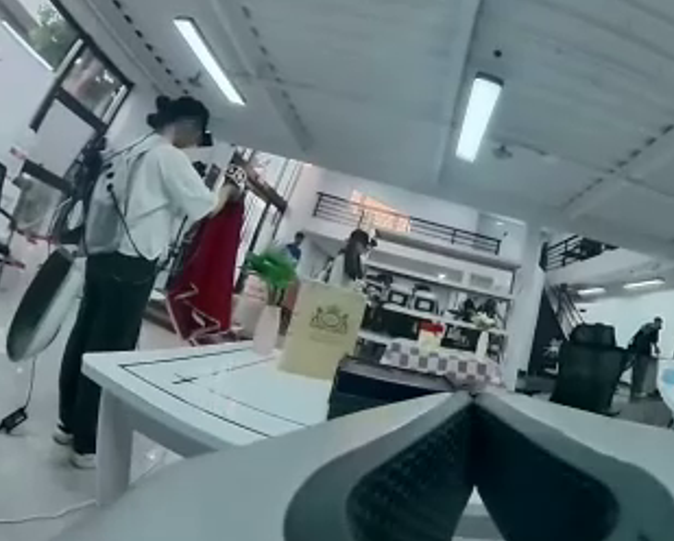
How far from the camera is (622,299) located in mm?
4491

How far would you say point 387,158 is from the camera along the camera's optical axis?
172.65 inches

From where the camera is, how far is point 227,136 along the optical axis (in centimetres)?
508.3

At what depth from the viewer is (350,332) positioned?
858 mm

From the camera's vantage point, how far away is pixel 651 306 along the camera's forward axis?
3886mm

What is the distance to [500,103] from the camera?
241.3 cm

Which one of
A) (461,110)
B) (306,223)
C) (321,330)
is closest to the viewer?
(321,330)

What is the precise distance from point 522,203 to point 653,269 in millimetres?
2492

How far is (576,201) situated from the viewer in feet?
11.120

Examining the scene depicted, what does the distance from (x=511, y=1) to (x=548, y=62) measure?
0.587 meters

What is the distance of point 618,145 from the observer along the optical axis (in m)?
2.138

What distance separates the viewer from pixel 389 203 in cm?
507.2

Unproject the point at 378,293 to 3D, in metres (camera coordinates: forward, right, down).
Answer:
(3.964, 0.473, 0.274)

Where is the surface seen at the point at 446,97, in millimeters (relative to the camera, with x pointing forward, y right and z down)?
(2358, 799, -1418)

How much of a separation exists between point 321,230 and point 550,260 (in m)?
3.710

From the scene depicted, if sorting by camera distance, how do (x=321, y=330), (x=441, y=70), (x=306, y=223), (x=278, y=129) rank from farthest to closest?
(x=306, y=223) → (x=278, y=129) → (x=441, y=70) → (x=321, y=330)

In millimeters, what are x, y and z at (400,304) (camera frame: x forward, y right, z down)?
(3951, 728, 413)

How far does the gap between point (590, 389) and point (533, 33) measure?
8.249 ft

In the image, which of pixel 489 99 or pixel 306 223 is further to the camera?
pixel 306 223

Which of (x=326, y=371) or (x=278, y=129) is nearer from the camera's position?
(x=326, y=371)

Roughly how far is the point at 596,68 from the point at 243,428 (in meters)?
2.701

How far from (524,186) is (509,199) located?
0.959ft
